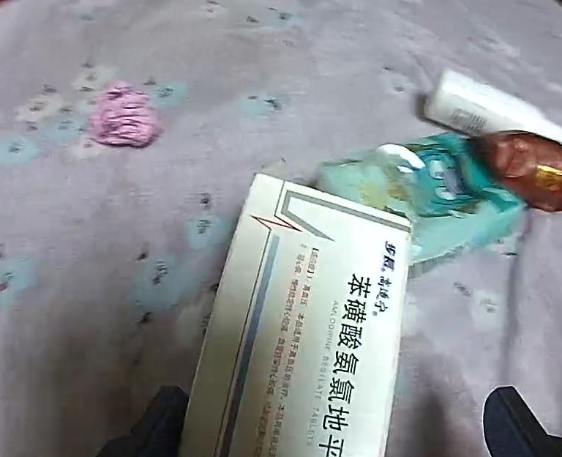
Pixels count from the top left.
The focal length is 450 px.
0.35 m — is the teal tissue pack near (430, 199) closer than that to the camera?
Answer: Yes.
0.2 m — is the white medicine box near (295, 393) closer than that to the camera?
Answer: Yes.
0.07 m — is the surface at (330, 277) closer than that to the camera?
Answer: No.
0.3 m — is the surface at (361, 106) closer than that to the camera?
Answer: Yes.
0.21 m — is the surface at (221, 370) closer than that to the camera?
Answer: Yes.
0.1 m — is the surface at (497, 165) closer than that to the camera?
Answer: No.
